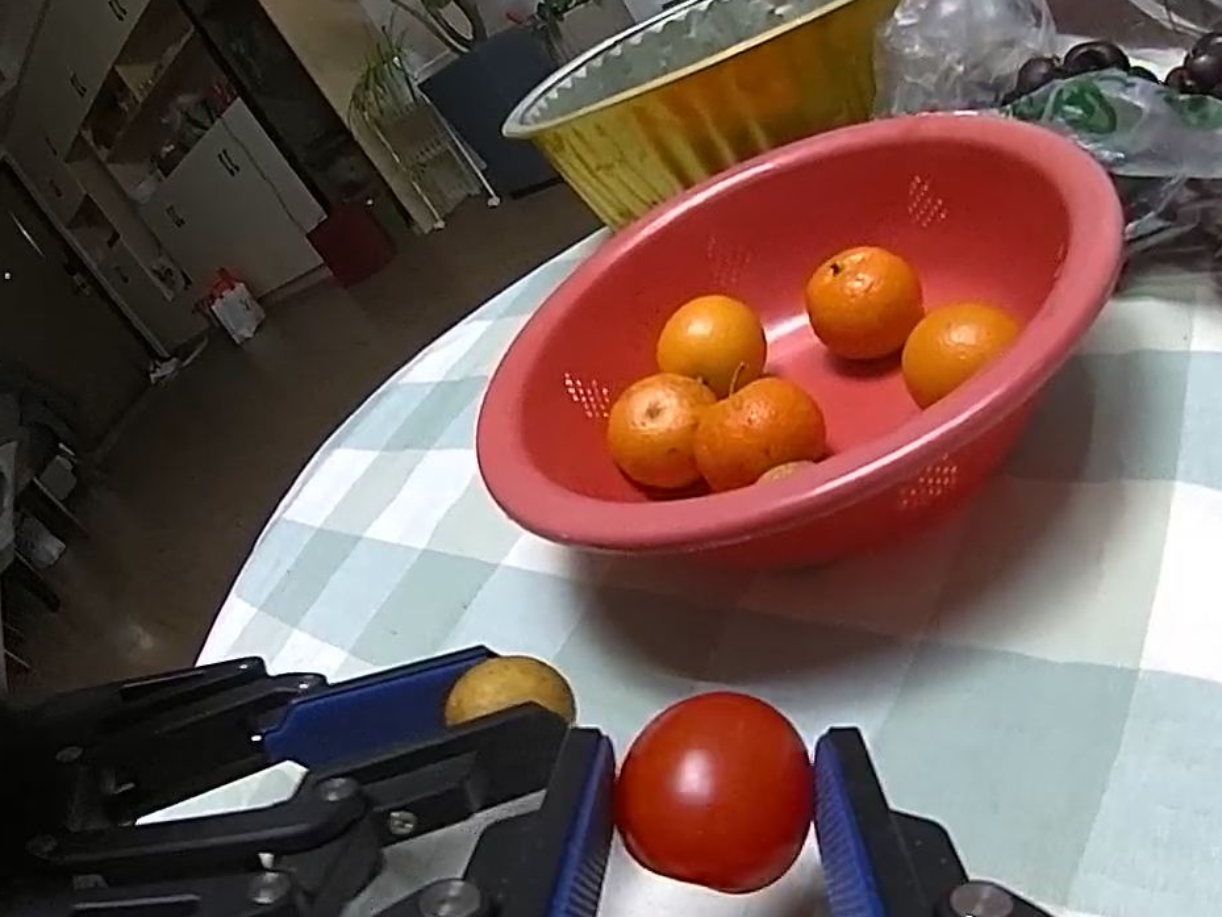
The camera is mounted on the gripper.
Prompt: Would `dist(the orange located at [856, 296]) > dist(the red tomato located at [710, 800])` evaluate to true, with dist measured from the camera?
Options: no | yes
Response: yes

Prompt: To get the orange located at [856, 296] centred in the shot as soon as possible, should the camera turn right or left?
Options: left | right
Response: right

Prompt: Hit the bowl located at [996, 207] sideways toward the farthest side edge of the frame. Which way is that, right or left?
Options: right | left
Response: left

